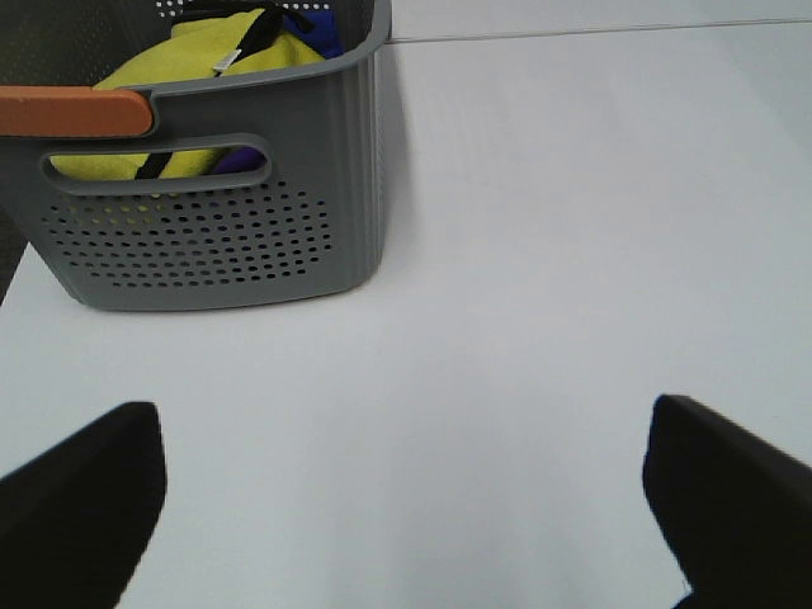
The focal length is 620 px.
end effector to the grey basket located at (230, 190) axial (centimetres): 23.5
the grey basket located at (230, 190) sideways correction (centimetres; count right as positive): -9.1
